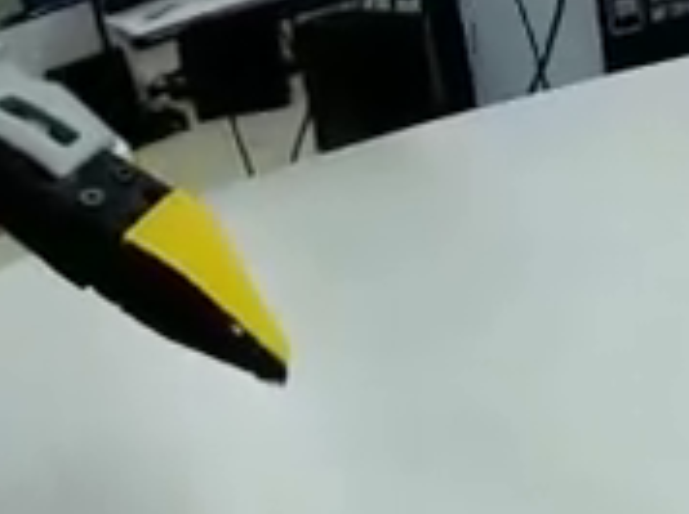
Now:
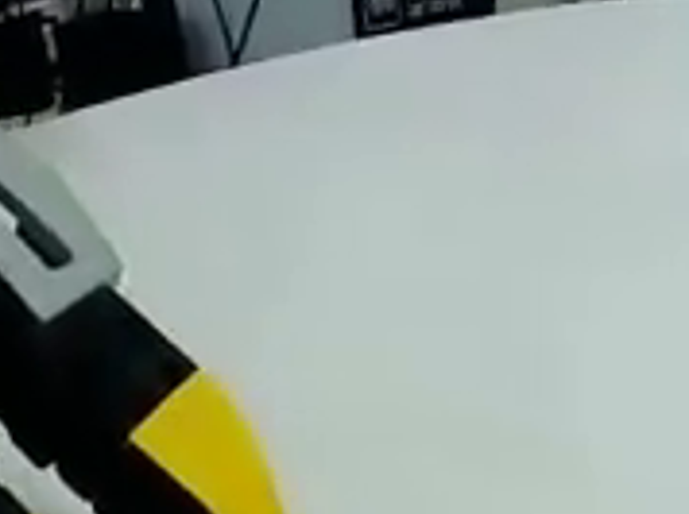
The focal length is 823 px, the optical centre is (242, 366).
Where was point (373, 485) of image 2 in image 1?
out of view
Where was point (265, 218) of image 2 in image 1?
[646, 264]
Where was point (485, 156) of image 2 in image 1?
out of view
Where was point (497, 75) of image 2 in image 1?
out of view
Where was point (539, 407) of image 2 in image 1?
out of view
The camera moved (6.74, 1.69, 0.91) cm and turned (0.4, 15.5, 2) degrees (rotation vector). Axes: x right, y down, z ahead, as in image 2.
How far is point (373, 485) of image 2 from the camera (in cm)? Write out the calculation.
Match in image 1: out of view, so can't triangulate
Depth by eye ≈ 19.2 cm
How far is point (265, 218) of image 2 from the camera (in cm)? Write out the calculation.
Match in image 1: (646, 264)
Lens distortion: too large to triangulate
Depth by eye ≈ 33.5 cm
